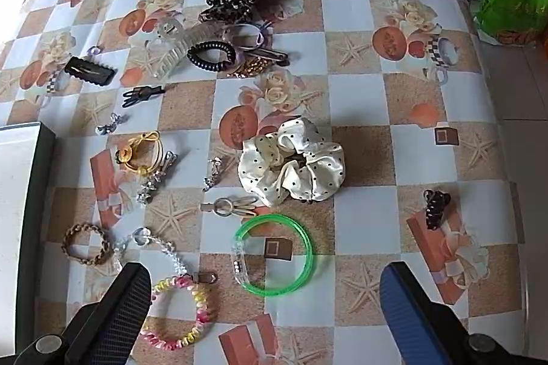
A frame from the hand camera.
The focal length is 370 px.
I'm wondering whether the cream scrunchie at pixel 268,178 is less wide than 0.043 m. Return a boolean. false
